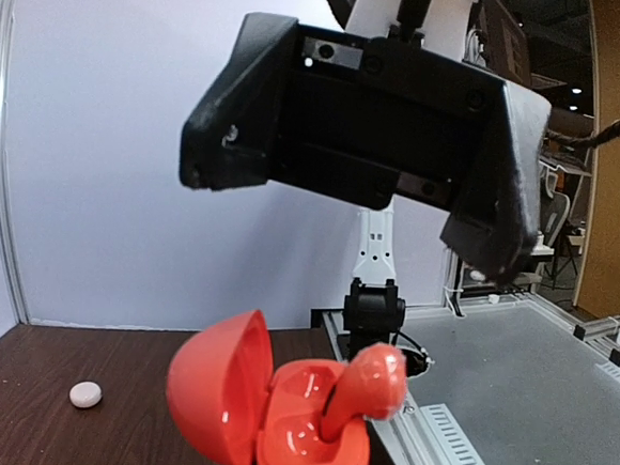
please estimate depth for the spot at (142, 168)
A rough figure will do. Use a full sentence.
Seen from the camera, the spot at (142, 168) lies at a depth of 65 cm.

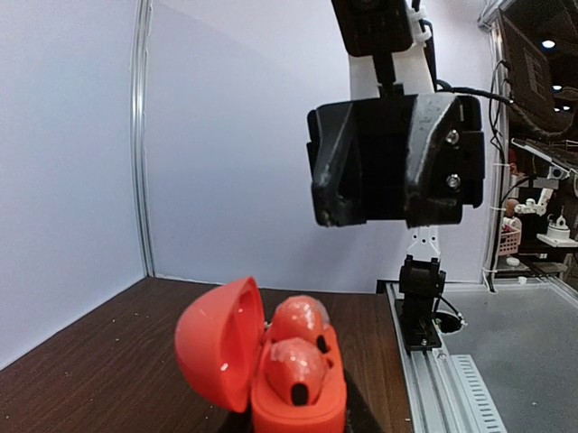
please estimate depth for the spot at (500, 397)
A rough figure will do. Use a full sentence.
Seen from the camera, the spot at (500, 397) lies at a depth of 33 cm.

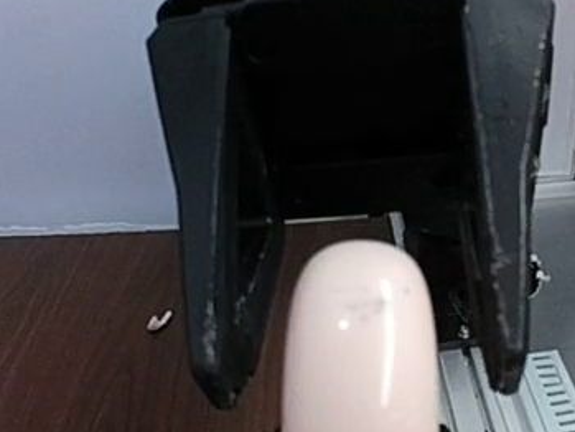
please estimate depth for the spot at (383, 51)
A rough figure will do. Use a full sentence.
Seen from the camera, the spot at (383, 51) lies at a depth of 12 cm.

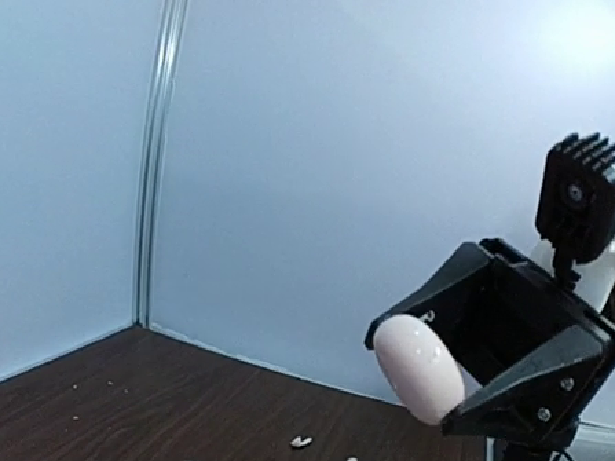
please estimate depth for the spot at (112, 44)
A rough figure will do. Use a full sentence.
Seen from the camera, the spot at (112, 44) lies at a depth of 75 cm.

